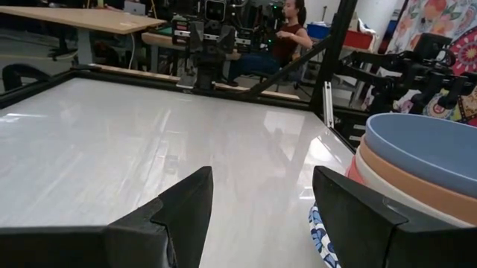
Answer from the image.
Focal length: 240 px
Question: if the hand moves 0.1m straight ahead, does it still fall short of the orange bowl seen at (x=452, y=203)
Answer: No.

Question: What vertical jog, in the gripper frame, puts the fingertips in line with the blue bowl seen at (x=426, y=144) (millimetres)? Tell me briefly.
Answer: You'd move 50mm down.

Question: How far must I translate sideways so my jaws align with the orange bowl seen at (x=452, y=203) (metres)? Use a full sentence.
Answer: To line the gripper up with the orange bowl seen at (x=452, y=203), it needs to move 0.148m right.

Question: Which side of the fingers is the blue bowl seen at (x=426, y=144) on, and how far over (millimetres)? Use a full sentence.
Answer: The left-right offset of the blue bowl seen at (x=426, y=144) with respect to the end effector is 209mm right.

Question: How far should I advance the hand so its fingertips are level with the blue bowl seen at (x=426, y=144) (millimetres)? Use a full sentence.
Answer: The blue bowl seen at (x=426, y=144) lies ahead of the gripper tips, along the gripper axis, by 166mm.

